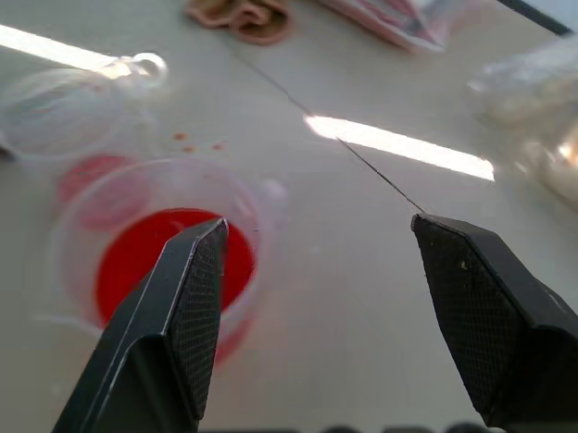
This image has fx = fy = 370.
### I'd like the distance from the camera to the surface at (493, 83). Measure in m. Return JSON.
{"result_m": 0.376}

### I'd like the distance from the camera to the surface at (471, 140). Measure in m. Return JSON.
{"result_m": 0.376}

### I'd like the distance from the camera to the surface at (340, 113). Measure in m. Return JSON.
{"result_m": 0.376}

